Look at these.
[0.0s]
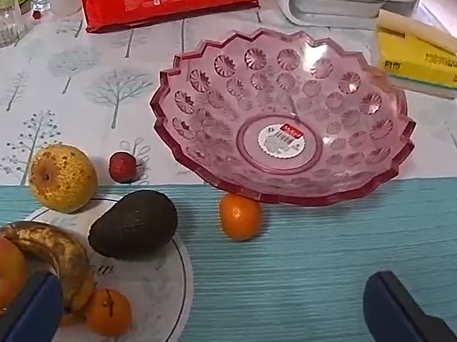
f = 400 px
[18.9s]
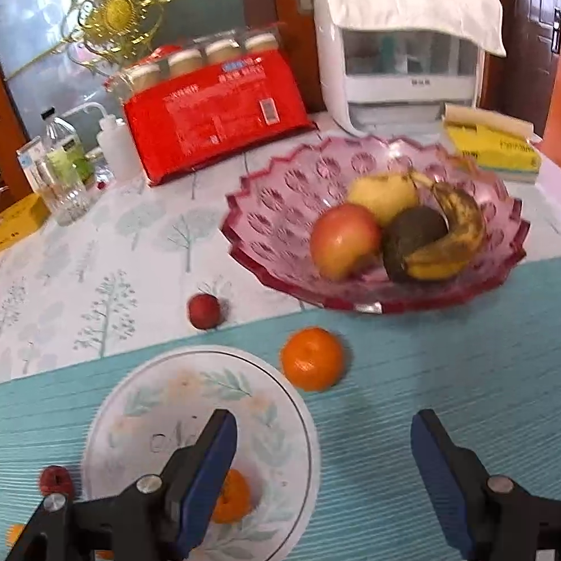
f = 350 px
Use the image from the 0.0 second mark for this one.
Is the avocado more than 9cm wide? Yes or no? no
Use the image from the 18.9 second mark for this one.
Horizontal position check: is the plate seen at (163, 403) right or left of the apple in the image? left
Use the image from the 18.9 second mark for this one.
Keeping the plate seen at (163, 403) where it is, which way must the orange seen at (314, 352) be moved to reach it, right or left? left
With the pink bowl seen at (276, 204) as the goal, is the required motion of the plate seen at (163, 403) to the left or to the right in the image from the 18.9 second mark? right
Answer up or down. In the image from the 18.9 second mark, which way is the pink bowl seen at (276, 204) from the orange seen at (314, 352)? up
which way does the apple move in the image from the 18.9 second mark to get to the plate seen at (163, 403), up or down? down
